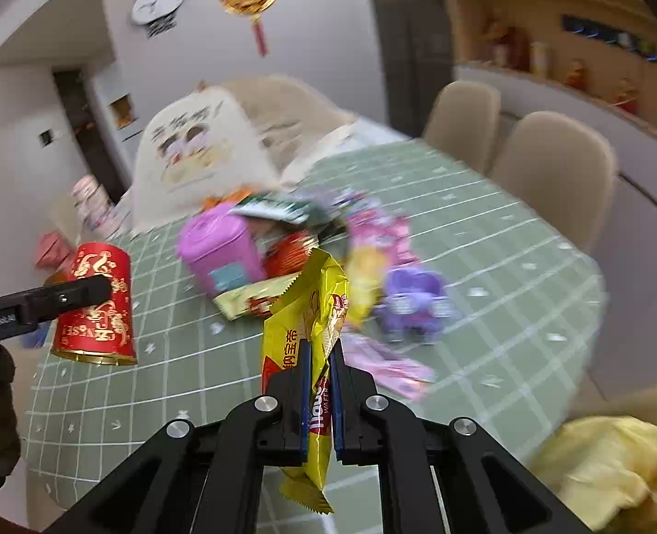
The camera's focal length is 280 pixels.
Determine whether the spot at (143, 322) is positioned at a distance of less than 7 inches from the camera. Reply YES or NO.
NO

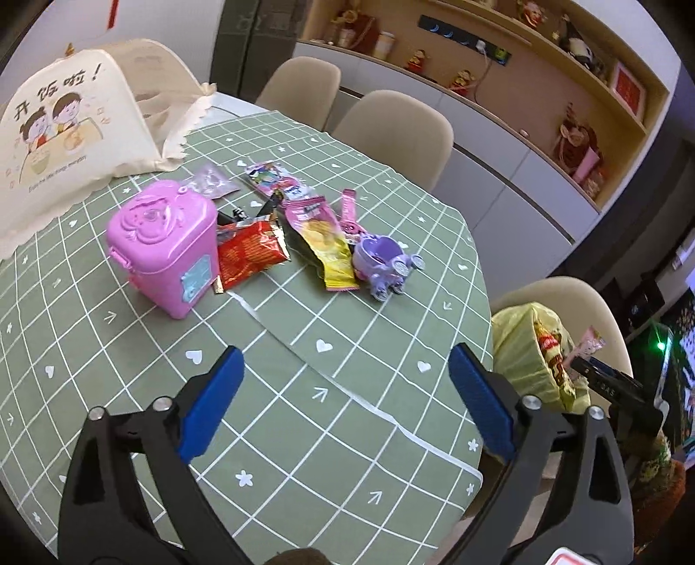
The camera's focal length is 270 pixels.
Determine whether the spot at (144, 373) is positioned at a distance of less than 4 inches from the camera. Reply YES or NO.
NO

